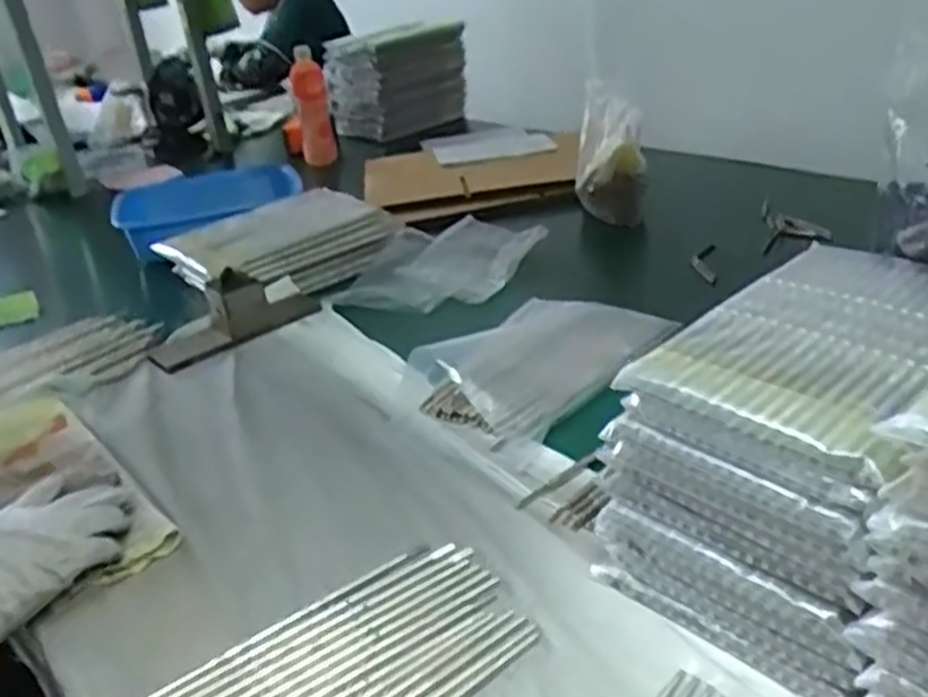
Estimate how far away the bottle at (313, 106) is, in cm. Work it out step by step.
Endpoints: (300, 45), (323, 167)
Actual size ≈ 24.6 cm
Size in the image = √((323 - 300)² + (167 - 45)²) = 124 px
Focal length ≈ 830 px
Depth = focal length × actual size / size in the image = 830 × 24.6 / 124 = 164.7 cm
